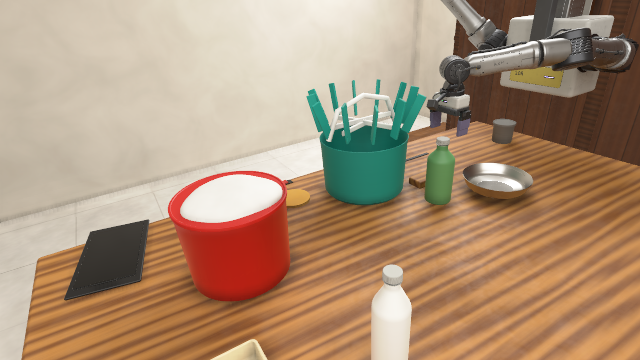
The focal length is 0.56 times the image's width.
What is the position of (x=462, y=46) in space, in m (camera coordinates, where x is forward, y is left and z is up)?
(2.307, -0.897, 0.840)

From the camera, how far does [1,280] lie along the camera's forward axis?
2121mm

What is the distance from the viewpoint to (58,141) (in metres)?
2.720

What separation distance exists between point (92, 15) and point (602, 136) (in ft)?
10.496

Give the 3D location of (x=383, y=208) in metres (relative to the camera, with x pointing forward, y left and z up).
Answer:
(1.216, -0.211, -0.095)

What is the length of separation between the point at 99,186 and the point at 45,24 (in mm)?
1213

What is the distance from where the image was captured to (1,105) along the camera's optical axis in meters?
2.478

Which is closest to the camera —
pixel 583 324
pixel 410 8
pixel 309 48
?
pixel 583 324

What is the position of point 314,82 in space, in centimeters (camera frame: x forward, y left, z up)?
(365.4, 5.5, 97.2)

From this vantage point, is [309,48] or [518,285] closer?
[518,285]

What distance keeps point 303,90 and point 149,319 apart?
303.6 cm

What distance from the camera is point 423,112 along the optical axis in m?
4.341

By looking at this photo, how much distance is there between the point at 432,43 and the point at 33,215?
397.8 cm

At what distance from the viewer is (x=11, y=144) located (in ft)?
8.472

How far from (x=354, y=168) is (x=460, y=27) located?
1641 mm

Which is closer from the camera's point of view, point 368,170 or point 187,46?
point 368,170

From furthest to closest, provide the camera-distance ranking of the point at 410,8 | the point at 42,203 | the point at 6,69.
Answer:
1. the point at 410,8
2. the point at 42,203
3. the point at 6,69

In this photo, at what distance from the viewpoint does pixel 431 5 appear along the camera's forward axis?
3.818 meters

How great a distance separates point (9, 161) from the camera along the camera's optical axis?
2.611 m

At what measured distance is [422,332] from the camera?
770 millimetres

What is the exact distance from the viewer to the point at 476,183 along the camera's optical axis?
1.314m

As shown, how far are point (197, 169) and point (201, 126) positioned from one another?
0.402 meters

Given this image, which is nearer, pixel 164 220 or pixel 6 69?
pixel 164 220
